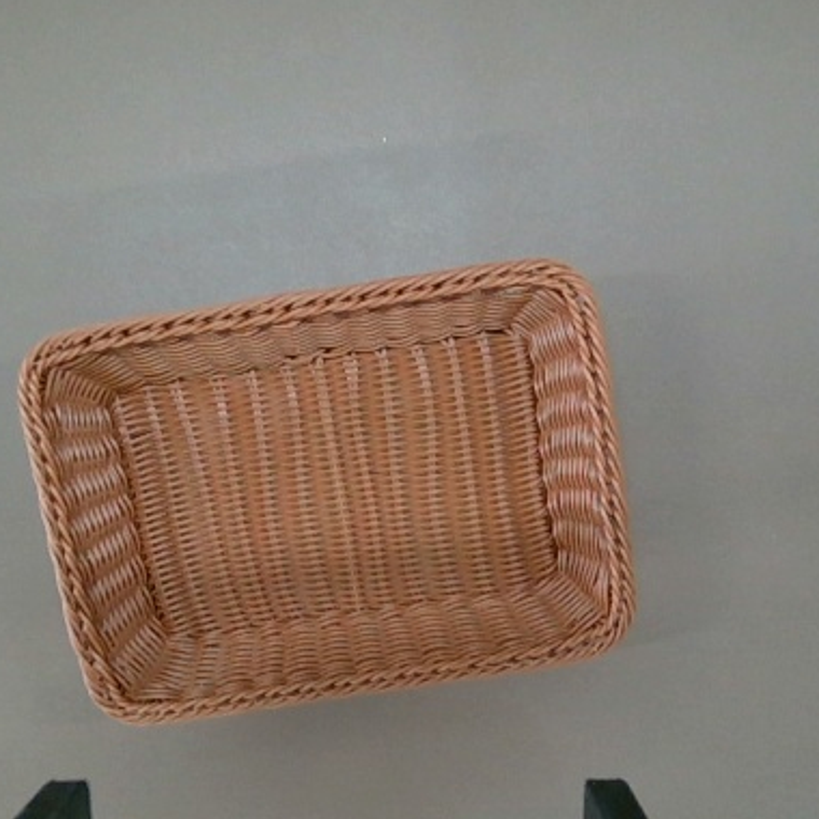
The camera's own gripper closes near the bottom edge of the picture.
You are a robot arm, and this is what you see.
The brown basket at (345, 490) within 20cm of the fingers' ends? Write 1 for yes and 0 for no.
0
